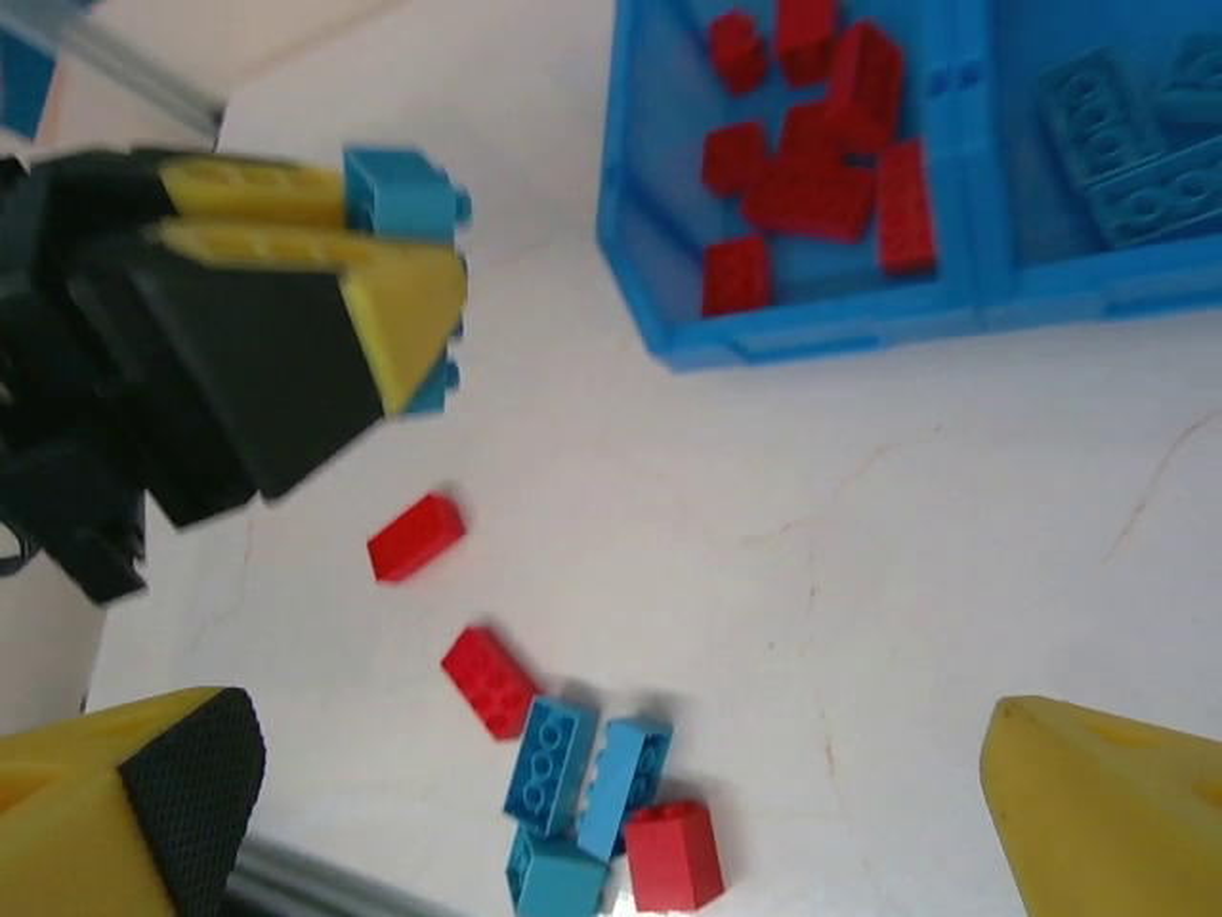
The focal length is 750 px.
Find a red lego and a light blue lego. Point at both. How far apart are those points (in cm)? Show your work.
Red lego: at (673, 845), depth: about 33.9 cm
Light blue lego: at (631, 763), depth: about 35.9 cm
Gap across the image: about 3.5 cm
Depth gap = 35.9 - 33.9 = 2.0 cm
Total distance = sqrt(gap across the image^2 + depth gap^2) = sqrt(3.5^2 + 2.0^2) = 4.0 cm
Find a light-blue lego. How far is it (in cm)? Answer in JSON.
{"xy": [554, 877], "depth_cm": 36.6}
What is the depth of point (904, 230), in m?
0.361
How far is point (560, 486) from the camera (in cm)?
45.8
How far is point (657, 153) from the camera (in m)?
0.378
